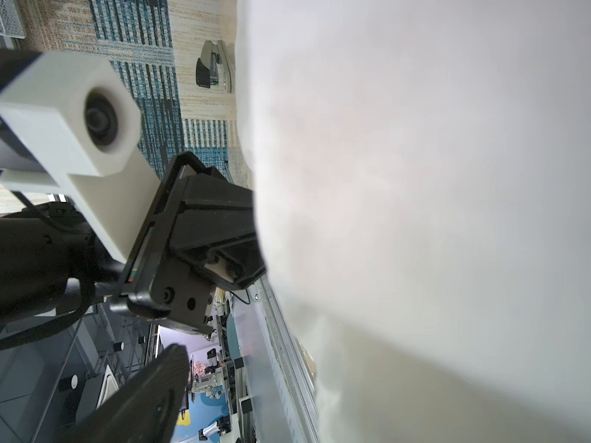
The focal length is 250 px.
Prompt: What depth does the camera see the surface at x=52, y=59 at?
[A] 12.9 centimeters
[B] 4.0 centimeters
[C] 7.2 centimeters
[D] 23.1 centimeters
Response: [C]

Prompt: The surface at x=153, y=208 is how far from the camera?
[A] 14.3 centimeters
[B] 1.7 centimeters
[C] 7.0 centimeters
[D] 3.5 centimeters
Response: [A]

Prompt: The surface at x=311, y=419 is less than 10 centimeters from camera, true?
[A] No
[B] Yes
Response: [A]

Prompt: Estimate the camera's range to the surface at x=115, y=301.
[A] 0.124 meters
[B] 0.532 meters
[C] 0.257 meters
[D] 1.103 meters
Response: [A]

